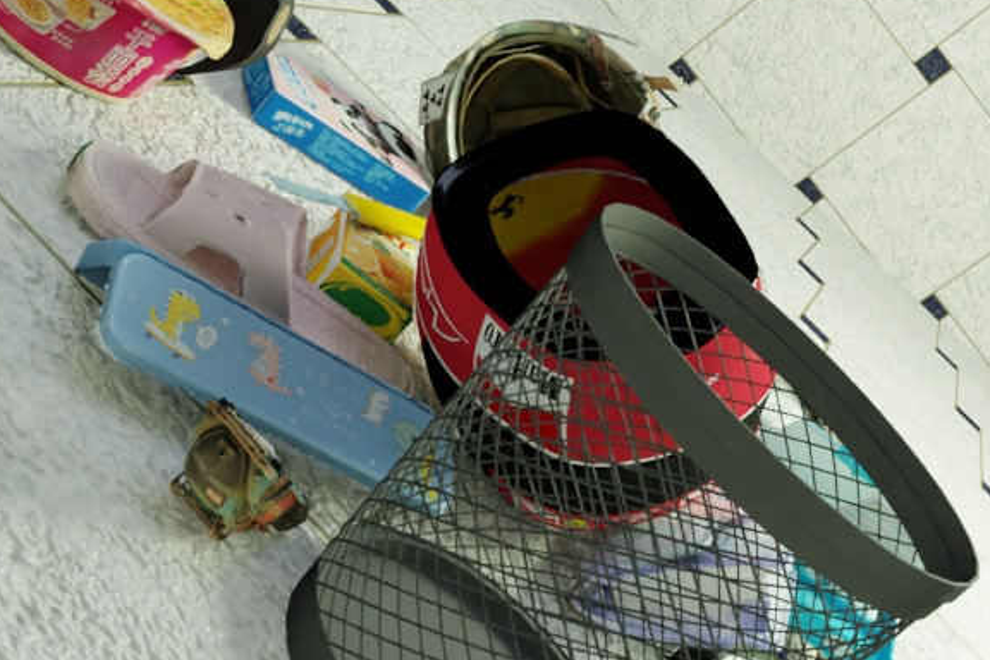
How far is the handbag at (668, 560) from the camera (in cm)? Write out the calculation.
Endpoints: (575, 575), (796, 575)
Actual span ≈ 13.5 cm
Span in the image = 796 - 575 = 221 px
Focal length ≈ 1580 px
Depth = focal length · actual span / span in the image = 1580 · 13.5 / 221 = 96.5 cm
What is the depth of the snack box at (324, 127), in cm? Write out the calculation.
Endpoints: (254, 62), (422, 206)
Actual span ≈ 17.0 cm
Span in the image = √((422 - 254)² + (206 - 62)²) = 221 px
Depth = focal length · actual span / span in the image = 1580 · 17.0 / 221 = 121.5 cm
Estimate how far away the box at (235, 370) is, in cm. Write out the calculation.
Endpoints: (75, 265), (408, 448)
Actual span ≈ 19.3 cm
Span in the image = √((408 - 75)² + (448 - 265)²) = 380 px
Depth = focal length · actual span / span in the image = 1580 · 19.3 / 380 = 80.2 cm
